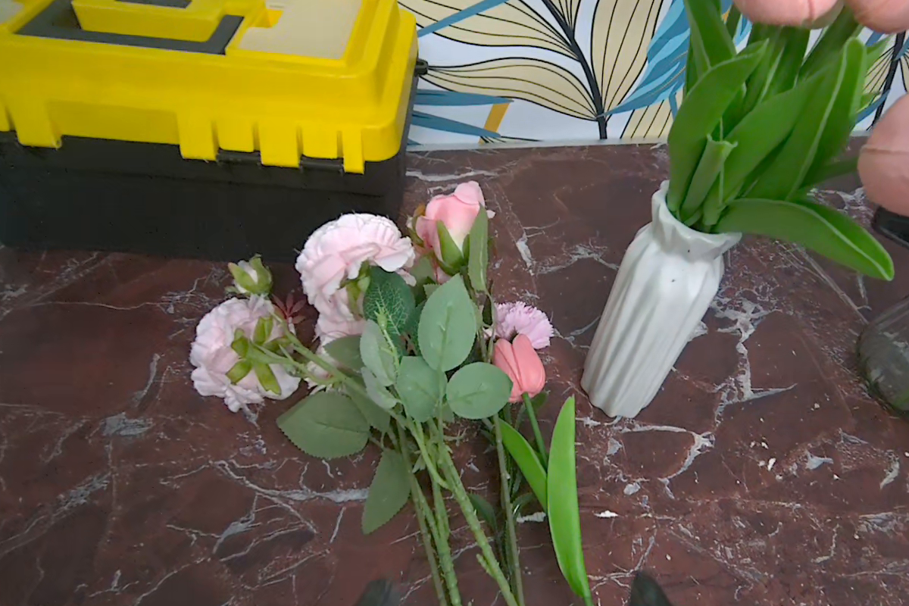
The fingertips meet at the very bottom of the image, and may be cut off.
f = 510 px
Input: fingertips to the white vase @ 669,277 under 100 millimetres?
Output: No
Input: how much further forward from the jaw tips to the leaf @ 325,426
Answer in millimetres. Roughly is fine. Just the number.
Output: 229
Input: The leaf @ 325,426, left or right of the fingertips, and how much? Answer in millimetres. Roughly is fine.
Output: left 132
